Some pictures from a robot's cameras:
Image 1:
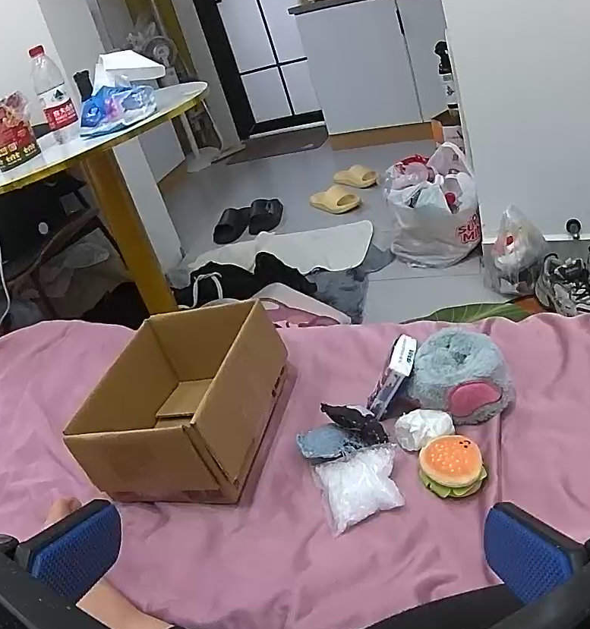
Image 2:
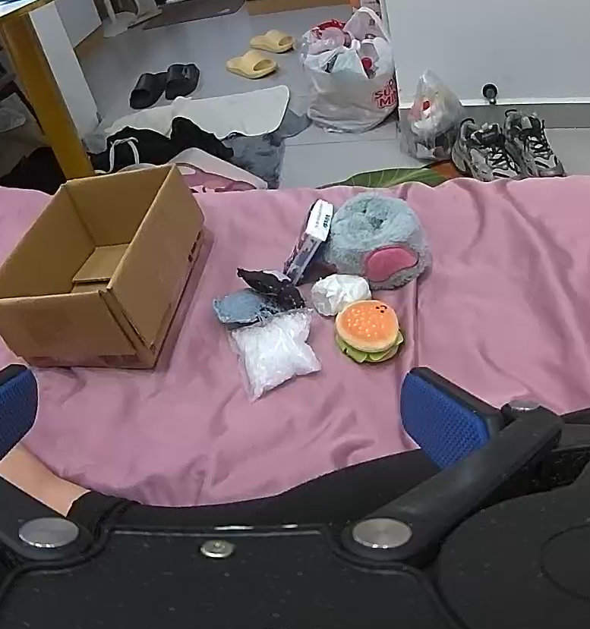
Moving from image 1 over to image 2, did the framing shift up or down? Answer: Down
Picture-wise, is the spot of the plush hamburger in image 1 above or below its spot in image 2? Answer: Below
